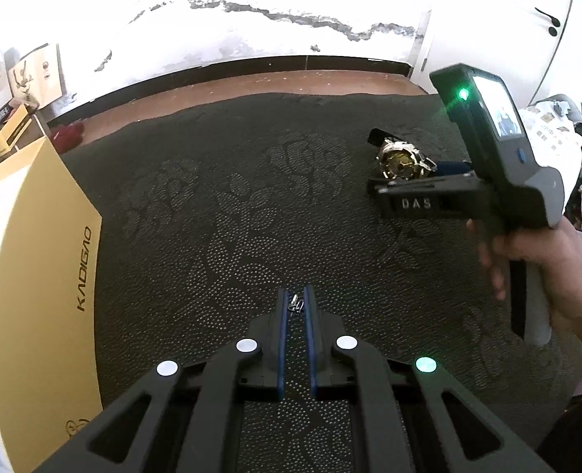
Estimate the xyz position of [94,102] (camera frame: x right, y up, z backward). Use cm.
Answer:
(-113.3, 76.3, -98.1)

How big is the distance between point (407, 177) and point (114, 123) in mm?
1395

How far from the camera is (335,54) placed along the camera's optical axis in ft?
4.152

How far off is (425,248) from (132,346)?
0.258 m

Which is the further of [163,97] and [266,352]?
[163,97]

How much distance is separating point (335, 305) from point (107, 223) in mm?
220

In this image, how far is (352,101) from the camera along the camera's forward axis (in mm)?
331

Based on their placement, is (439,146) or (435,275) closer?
(435,275)

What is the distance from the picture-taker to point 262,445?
124 millimetres

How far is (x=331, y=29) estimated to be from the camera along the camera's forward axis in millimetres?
1114

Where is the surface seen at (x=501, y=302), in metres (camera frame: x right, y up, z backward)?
(0.210, -0.067, -0.183)

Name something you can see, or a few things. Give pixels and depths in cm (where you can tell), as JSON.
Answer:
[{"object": "dark patterned cloth", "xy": [216, 220], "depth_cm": 20.9}, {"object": "yellow box", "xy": [30, 261]}]

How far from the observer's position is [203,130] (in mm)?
272

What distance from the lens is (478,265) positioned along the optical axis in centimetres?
20.4

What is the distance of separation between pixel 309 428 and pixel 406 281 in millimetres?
136

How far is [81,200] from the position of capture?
15.9 centimetres

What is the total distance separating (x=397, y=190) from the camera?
0.161m

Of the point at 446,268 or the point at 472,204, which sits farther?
the point at 446,268
